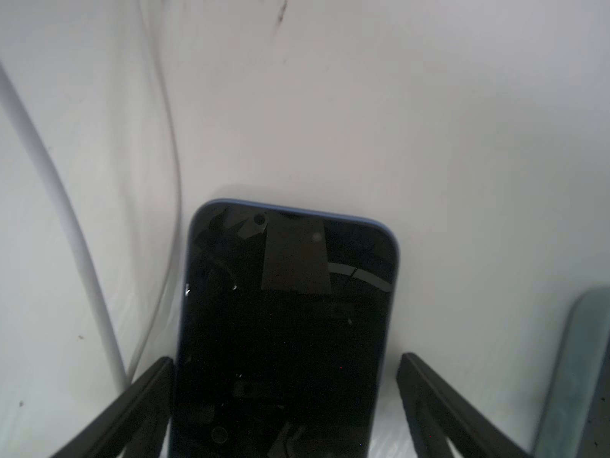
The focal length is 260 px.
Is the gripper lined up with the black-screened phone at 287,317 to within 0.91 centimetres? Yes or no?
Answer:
No.
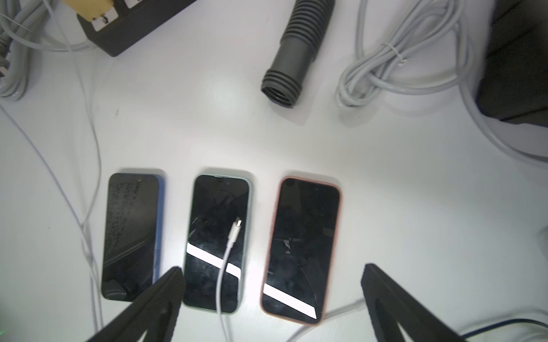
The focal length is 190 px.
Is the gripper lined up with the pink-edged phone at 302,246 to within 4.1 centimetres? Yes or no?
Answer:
No.
